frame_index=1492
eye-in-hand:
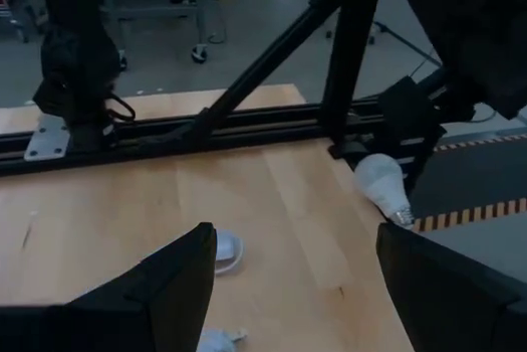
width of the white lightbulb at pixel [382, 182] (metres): 0.055
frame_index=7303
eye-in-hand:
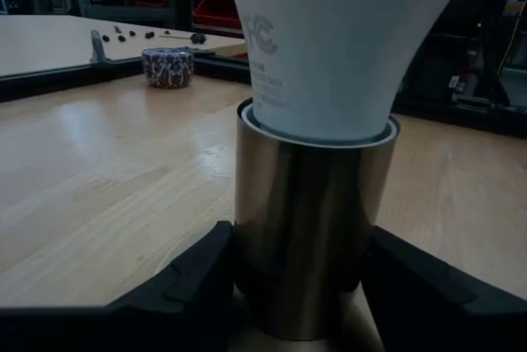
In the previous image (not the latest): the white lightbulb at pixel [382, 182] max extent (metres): 0.083
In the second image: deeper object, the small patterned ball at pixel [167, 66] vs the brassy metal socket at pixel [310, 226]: small patterned ball
